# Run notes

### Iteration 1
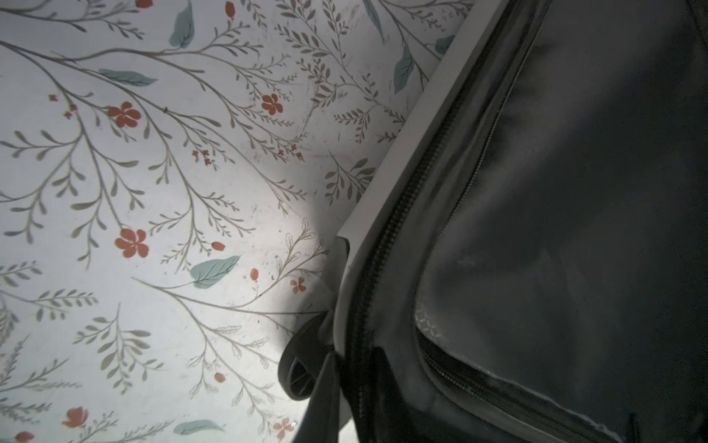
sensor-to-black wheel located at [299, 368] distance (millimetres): 174
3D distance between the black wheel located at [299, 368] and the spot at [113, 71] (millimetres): 215
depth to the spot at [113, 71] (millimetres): 154
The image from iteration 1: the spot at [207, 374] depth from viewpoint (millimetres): 174

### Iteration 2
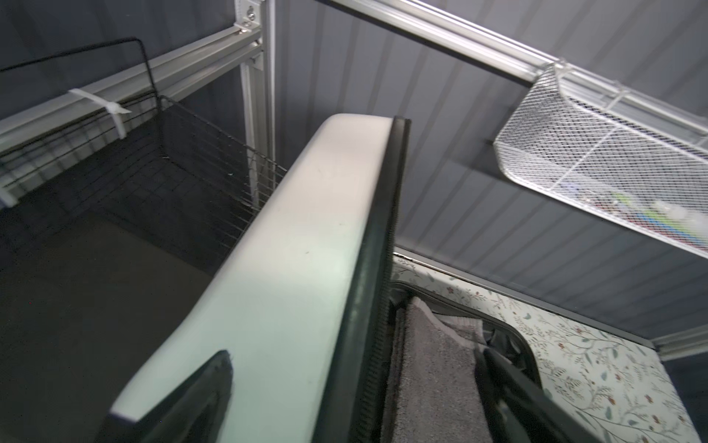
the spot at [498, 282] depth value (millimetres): 706
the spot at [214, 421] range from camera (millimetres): 83
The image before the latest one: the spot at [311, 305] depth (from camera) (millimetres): 195

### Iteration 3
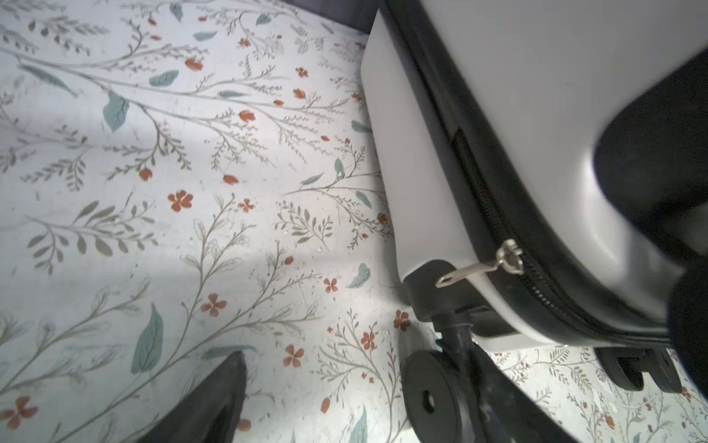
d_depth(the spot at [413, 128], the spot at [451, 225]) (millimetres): 49

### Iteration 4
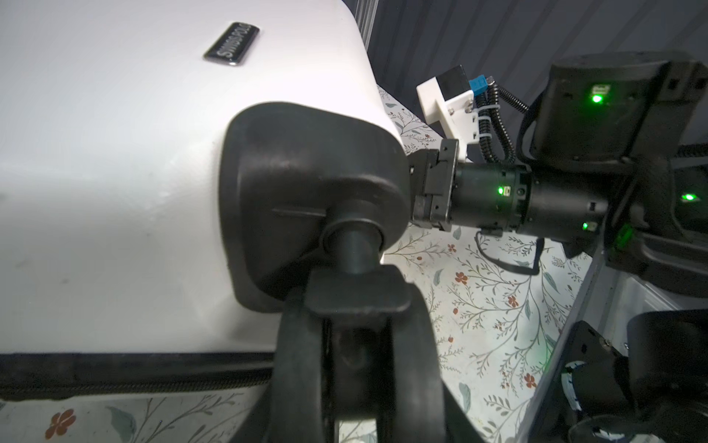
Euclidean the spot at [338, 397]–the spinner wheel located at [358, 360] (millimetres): 10
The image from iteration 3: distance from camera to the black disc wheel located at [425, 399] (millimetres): 167
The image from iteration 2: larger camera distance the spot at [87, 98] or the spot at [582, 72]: spot at [582, 72]
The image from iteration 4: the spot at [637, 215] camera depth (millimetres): 159
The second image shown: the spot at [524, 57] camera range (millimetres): 344
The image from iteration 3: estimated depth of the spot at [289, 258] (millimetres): 200
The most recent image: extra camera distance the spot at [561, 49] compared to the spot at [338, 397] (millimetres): 354
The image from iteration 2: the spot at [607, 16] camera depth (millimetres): 309
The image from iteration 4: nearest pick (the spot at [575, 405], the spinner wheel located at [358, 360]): spinner wheel located at [358, 360]
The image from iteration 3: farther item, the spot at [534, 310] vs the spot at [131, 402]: spot at [131, 402]
